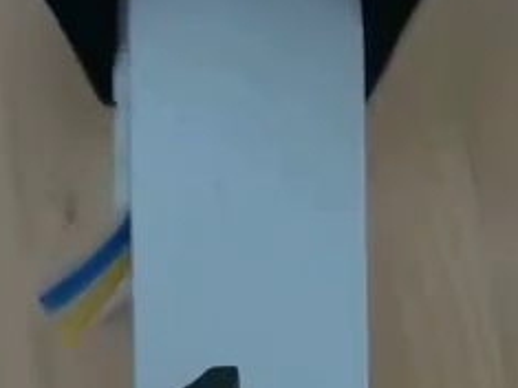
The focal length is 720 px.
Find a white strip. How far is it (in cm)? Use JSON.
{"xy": [243, 102], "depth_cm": 11.3}
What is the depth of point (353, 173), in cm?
11.3
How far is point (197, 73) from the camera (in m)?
0.114
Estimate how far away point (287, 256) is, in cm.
11.0
